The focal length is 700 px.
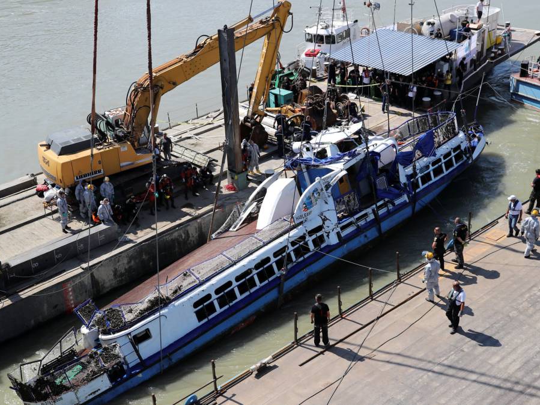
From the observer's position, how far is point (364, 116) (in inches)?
1192

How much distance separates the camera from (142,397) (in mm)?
17369

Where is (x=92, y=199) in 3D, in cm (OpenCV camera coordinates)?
(-567, -9, 2240)

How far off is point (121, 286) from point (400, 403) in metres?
10.6

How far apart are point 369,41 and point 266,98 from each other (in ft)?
23.4

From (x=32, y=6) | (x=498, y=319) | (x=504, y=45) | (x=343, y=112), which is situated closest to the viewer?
(x=498, y=319)

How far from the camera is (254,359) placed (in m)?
18.4

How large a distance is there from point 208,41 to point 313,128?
224 inches

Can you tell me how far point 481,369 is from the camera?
1538 cm

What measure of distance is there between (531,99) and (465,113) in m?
3.57

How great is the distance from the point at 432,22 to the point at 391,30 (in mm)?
2910

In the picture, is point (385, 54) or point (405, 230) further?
point (385, 54)

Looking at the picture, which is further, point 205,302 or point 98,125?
point 98,125

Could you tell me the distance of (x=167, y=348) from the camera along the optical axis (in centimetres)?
1796

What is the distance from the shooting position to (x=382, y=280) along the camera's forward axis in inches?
833

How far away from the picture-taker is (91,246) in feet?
70.9

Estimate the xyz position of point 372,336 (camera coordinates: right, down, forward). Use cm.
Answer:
(247, 323, 1681)

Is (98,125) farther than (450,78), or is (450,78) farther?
(450,78)

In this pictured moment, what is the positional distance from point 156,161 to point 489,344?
1363cm

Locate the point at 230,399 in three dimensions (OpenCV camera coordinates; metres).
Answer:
(-0.86, 4.30, 15.22)

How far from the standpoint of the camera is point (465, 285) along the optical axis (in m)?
18.5

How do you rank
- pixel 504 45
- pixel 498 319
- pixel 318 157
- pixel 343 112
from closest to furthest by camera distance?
pixel 498 319 → pixel 318 157 → pixel 343 112 → pixel 504 45

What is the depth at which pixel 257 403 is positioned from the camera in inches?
589
